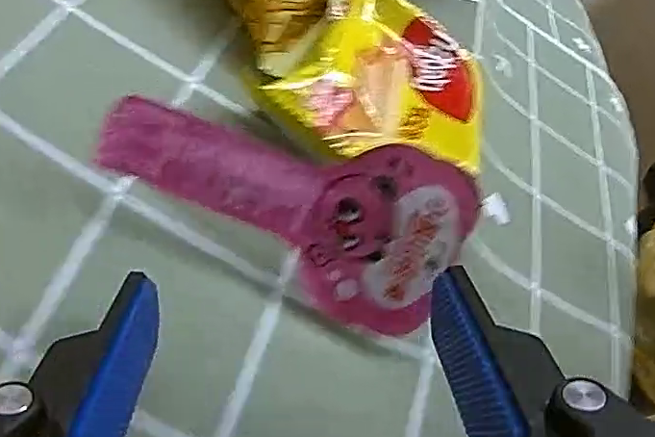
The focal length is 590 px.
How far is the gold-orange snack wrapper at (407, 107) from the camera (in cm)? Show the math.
Actual span ≈ 6.9 cm
Endpoints: (312, 43), (478, 155)
Apparent span = sqrt((478 - 312)^2 + (155 - 43)^2) = 200 px
Distance = focal length * actual span / apparent span = 590 * 6.9 / 200 = 20.4 cm
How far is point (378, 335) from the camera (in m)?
0.160
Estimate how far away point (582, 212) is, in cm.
24.9
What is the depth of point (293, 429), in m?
0.133
